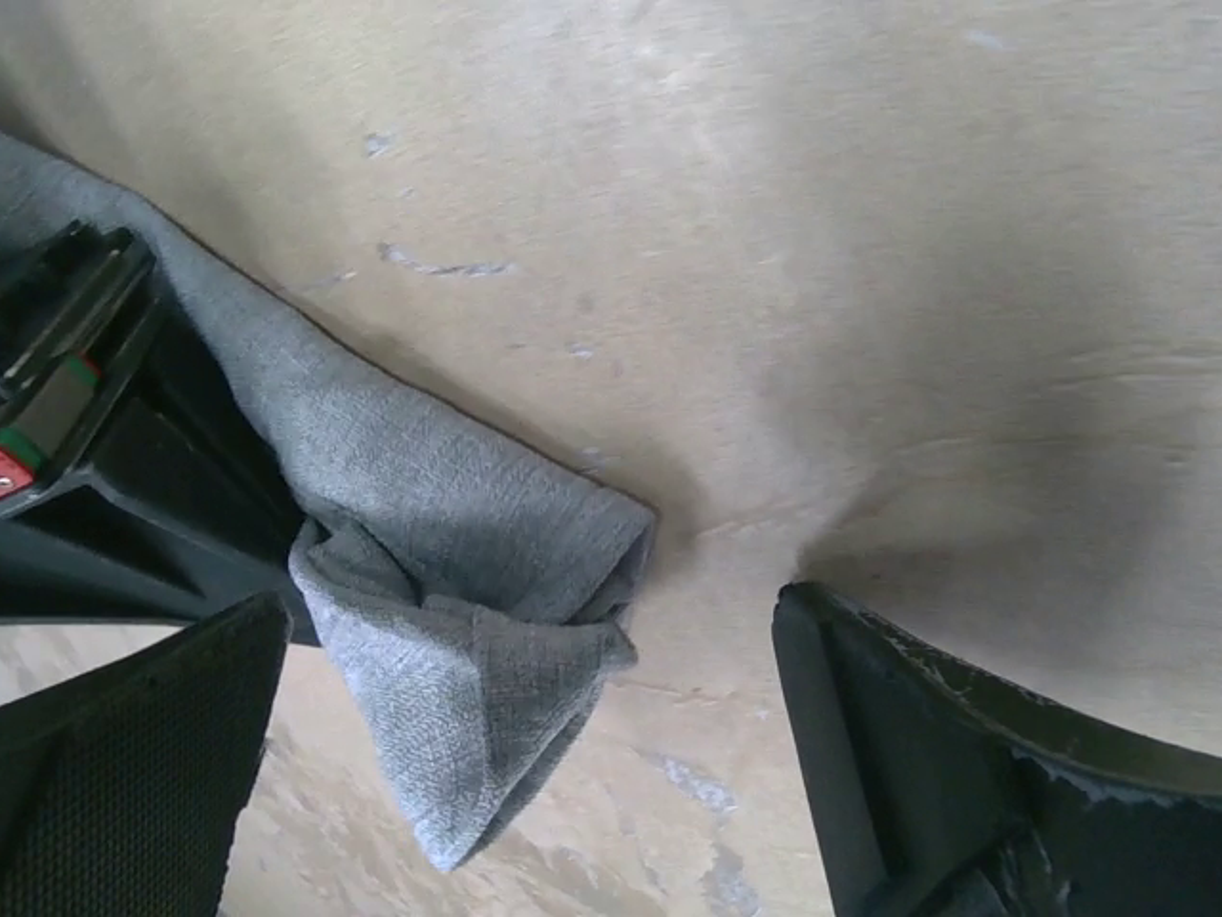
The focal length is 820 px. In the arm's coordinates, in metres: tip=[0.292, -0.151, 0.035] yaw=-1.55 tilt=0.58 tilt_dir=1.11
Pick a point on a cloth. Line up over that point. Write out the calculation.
Cloth: at (470, 554)
Where the gripper would land: (544, 605)
Offset right in the image ≈ -0.021 m
Offset up in the image ≈ -0.002 m
Image right, in the arm's axes = (cos(yaw), sin(yaw)) = (cos(-1.55), sin(-1.55)) = (0.021, -1.000)
Image up, in the arm's axes = (-sin(yaw), cos(yaw)) = (1.000, 0.021)
Move = offset right × image right + offset up × image up = -0.021 × (0.021, -1.000) + (-0.002) × (1.000, 0.021) = (-0.002, 0.021) m
Goal = tip + move = (0.292, -0.151) + (-0.002, 0.021) = (0.290, -0.130) m
Distance to move = √((-0.002)² + 0.021²) = 0.021 m
Lined up before the move (within 0.02 m)? 0.021 ≥ 0.02, so no
